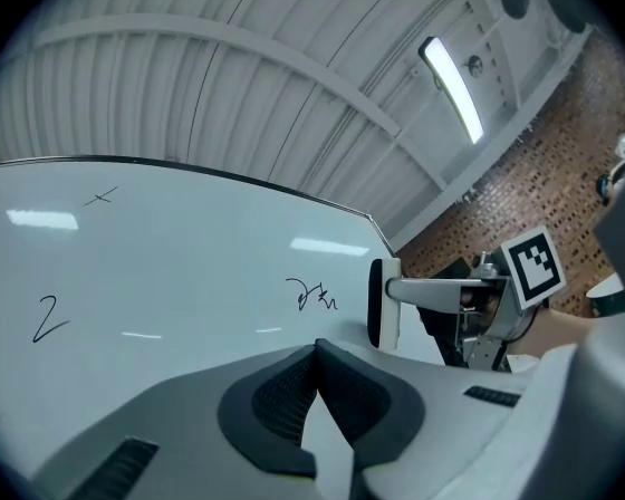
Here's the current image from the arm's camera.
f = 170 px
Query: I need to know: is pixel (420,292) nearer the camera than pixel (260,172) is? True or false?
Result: True.
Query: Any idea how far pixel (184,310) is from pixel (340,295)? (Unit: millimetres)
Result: Close to 186 millimeters.
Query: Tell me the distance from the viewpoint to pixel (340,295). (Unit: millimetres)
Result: I'd say 227 millimeters.
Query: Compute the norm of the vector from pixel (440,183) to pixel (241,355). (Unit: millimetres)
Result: I'd say 2456 millimeters.
